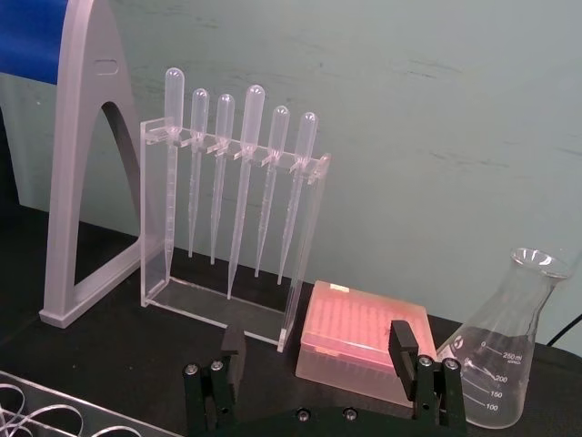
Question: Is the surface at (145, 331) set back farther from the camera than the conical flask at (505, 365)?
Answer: Yes

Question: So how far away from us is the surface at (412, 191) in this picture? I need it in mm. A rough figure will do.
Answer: 679 millimeters

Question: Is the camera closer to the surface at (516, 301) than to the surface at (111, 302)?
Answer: Yes

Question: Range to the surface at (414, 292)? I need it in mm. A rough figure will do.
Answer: 769 millimeters

